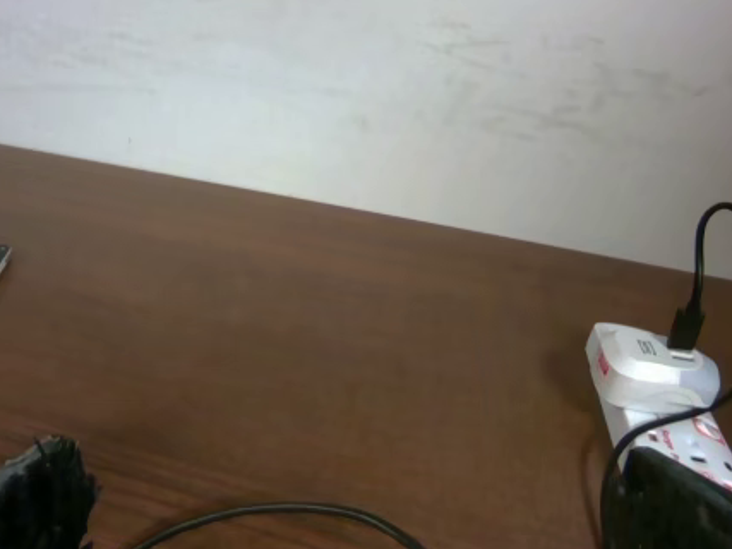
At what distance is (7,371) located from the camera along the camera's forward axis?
1.114ft

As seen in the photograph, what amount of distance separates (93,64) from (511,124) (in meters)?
0.45

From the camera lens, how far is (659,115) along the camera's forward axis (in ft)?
1.77

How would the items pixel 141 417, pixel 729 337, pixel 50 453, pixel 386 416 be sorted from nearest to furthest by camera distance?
1. pixel 50 453
2. pixel 141 417
3. pixel 386 416
4. pixel 729 337

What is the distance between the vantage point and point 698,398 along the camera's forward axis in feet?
1.12

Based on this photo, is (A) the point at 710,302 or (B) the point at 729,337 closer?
(B) the point at 729,337

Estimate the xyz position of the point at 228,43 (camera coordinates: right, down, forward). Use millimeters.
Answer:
(-141, -238, 566)

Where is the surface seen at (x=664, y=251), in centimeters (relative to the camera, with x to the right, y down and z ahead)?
(32.3, -2.5, 60.4)

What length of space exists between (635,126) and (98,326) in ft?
1.69

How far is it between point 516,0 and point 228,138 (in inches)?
12.84

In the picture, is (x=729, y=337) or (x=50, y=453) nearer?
(x=50, y=453)

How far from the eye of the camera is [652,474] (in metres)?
0.09

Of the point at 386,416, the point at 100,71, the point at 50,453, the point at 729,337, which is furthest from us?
the point at 100,71

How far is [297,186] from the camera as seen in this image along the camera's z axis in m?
0.63

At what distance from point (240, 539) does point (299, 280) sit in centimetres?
24.7

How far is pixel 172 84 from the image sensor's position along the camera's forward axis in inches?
23.43

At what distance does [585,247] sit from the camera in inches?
24.20

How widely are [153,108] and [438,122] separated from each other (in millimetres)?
314

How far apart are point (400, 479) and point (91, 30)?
556mm

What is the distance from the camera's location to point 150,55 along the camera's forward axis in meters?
0.58

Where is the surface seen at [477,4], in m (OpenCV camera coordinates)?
(0.104, -0.252, 0.515)

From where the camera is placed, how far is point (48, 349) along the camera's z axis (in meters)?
0.36

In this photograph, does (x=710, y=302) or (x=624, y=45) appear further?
(x=710, y=302)
